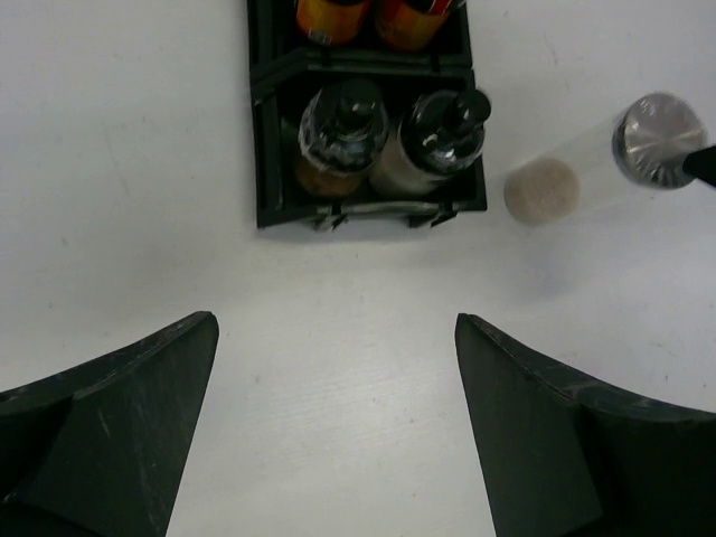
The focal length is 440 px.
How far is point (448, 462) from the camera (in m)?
0.404
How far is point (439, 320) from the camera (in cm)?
41.5
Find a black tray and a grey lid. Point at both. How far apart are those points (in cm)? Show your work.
Black tray: at (276, 41), depth ≈ 35.9 cm
Grey lid: at (660, 129), depth ≈ 29.7 cm
Offset across the image ≈ 28.8 cm
Depth offset = 35.9 - 29.7 = 6.2 cm
Total distance = √(offset across the image² + depth offset²) = √(28.8² + 6.2²) = 29.5 cm
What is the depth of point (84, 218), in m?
0.356
